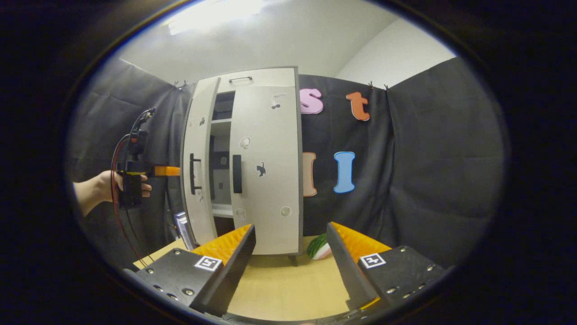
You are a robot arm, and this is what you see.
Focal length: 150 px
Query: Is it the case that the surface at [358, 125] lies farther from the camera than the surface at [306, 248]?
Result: Yes
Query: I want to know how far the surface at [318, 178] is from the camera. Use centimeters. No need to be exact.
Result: Around 93 cm
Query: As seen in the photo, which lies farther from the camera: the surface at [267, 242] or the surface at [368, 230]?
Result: The surface at [368, 230]
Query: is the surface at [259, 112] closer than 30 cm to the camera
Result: No
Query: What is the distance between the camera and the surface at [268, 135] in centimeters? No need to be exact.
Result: Around 52 cm
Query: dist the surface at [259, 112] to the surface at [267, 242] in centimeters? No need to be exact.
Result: Around 59 cm
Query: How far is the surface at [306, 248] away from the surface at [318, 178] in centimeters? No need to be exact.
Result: Around 54 cm
